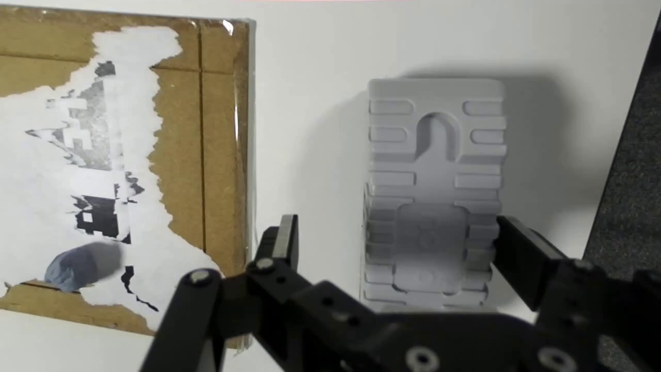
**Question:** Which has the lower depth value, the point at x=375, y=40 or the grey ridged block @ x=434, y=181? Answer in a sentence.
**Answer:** The grey ridged block @ x=434, y=181 is in front.

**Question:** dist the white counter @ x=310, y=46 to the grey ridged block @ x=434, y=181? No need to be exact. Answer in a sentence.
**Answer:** I get 10 cm.

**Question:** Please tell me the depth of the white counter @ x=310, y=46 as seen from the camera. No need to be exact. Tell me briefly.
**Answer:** 19 cm from the camera.

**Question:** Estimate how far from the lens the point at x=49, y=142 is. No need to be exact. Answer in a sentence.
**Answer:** I'd say 23 cm.

